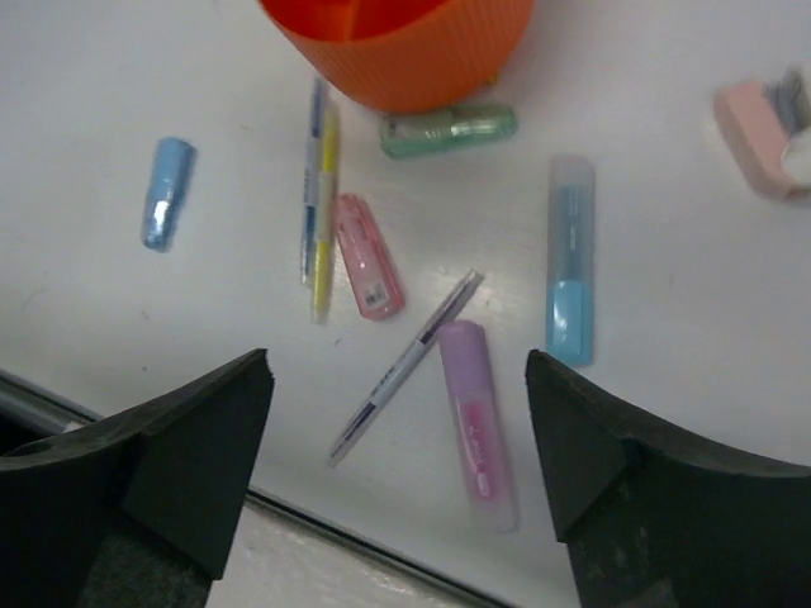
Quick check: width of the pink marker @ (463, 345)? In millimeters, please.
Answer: 24 millimeters
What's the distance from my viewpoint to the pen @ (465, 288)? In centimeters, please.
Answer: 29.9 centimeters
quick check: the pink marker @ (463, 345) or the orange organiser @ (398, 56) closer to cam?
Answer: The orange organiser
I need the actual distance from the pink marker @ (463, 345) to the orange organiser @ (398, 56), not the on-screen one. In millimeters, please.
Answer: 154 millimeters
